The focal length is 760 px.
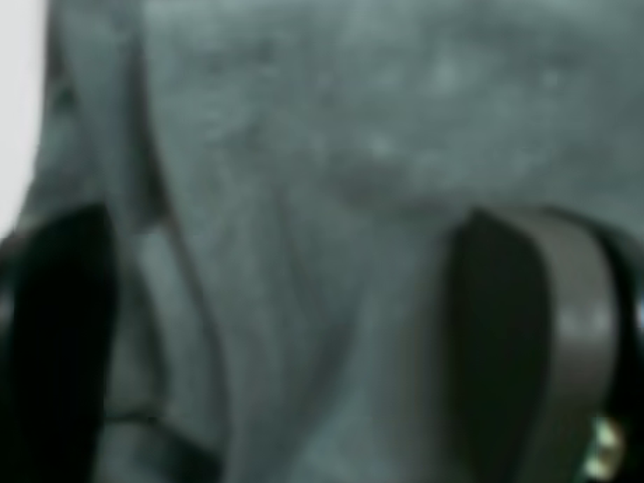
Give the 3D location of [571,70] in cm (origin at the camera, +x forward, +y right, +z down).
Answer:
(11.9, 3.8, -2.6)

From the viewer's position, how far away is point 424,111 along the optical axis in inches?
4.70

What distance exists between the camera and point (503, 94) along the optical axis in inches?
4.70

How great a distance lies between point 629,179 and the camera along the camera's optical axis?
0.124 metres

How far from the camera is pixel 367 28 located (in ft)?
0.384

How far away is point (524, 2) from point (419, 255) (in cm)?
4.0

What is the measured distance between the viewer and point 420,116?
11.9 cm

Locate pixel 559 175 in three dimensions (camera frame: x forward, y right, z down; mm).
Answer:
(123, 37, -10)

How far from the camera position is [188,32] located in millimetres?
115

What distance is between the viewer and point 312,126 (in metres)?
0.119

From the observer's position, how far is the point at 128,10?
11.8 cm

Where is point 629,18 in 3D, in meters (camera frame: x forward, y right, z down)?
(0.117, 0.046, -0.033)

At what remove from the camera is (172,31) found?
115 mm
